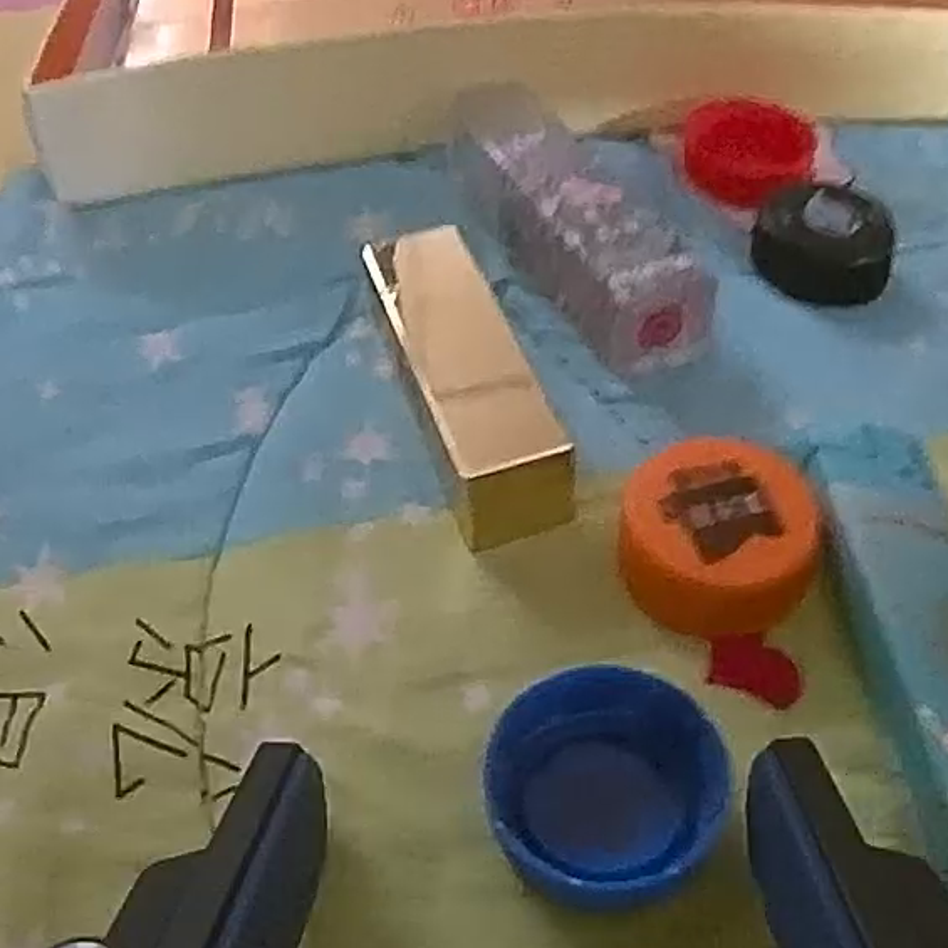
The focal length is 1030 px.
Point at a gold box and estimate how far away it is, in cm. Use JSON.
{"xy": [474, 408], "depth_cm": 15.8}
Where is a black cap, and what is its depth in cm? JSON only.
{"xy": [824, 245], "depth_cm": 19.4}
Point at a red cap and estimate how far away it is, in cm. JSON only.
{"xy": [747, 148], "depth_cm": 22.7}
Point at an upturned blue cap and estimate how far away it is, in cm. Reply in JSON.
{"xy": [608, 802], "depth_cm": 13.2}
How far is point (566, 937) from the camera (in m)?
0.121
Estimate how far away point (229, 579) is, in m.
0.154
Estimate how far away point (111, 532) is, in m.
0.158
